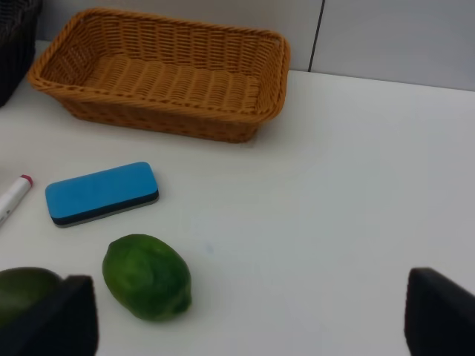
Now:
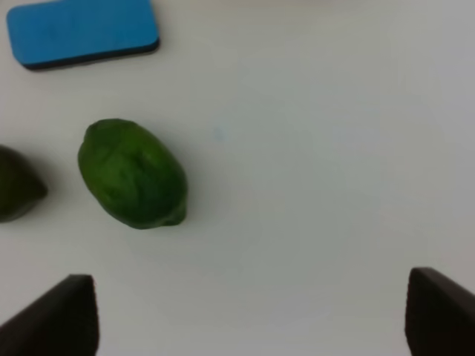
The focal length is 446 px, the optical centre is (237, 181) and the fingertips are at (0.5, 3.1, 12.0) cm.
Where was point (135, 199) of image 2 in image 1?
[150, 279]
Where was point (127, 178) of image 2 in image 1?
[143, 264]
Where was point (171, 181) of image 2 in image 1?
[178, 265]
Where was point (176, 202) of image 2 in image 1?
[183, 282]
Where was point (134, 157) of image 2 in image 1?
[148, 250]
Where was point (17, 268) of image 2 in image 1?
out of view
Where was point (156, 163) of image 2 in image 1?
[164, 253]
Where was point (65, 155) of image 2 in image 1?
[91, 271]
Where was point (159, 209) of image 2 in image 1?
[170, 288]
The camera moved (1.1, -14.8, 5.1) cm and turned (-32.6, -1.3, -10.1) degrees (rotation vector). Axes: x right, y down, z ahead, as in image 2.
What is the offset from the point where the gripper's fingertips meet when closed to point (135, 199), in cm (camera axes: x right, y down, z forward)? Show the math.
Match in image 1: (150, 279)
Lens distortion: small
With the camera's turn undone = (150, 279) rotated by (32.6, 1.3, 10.1) degrees = (164, 1)
Disparity in y = 1 - 199 = -198 px
Pixels from centre = 1 - 181 = -180 px
Depth = (focal length × move down - pixels from centre × move ahead) / disparity = (446 × (-14.8) - (-180) × 5.1) / (-198) = (-6600.8 - (-918)) / (-198) = -5682.8 / (-198) = 28.7 cm
Right of the camera = (x - centre x) × depth / focal length = (135 - 237) × 28.7 / 446 = -6.6 cm
Down from the camera = (y - centre y) × depth / focal length = (199 - 181) × 28.7 / 446 = 1.2 cm
From the fingertips = (right, down, depth) - fingertips = (-6.6, 1.2, 28.7) - (0.5, 3.1, 12.0) = (-7.1, -1.9, 16.7) cm
Between the fingers? no
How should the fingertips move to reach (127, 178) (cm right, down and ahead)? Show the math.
Match in image 1: (143, 264)
Lens distortion: small
With the camera's turn undone = (143, 264) rotated by (32.6, 1.3, 10.1) degrees = (157, -17)
Disparity in y = -17 - 178 = -195 px
Pixels from centre = -17 - 181 = -198 px
Depth = (focal length × move down - pixels from centre × move ahead) / disparity = (446 × (-14.8) - (-198) × 5.1) / (-195) = (-6600.8 - (-1009.8)) / (-195) = -5591 / (-195) = 28.7 cm
Right of the camera = (x - centre x) × depth / focal length = (127 - 237) × 28.7 / 446 = -7.1 cm
Down from the camera = (y - centre y) × depth / focal length = (178 - 181) × 28.7 / 446 = -0.2 cm
From the fingertips = (right, down, depth) - fingertips = (-7.1, -0.2, 28.7) - (0.5, 3.1, 12.0) = (-7.6, -3.3, 16.7) cm
Between the fingers? no
